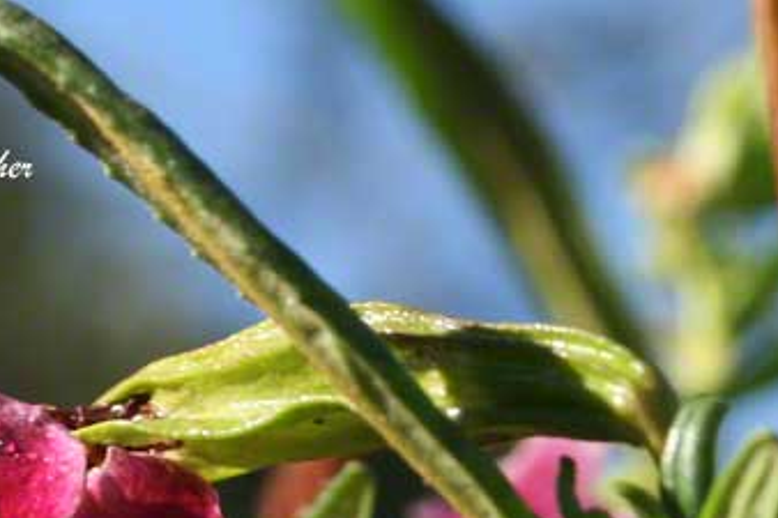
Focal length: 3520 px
In this picture, how far from the camera is the narrow lance-shaped leaf at (275, 298) (mm)? Return JSON.

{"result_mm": 134}

How far into the scene is the surface at (618, 374), counting from the camera (mm)? Return JSON.

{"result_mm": 143}

The seed pod at (447, 362) — depth (mm)? Return JSON.

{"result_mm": 141}

So how far away from us is the surface at (468, 374) in this picture (mm)? Return JSON.

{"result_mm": 141}

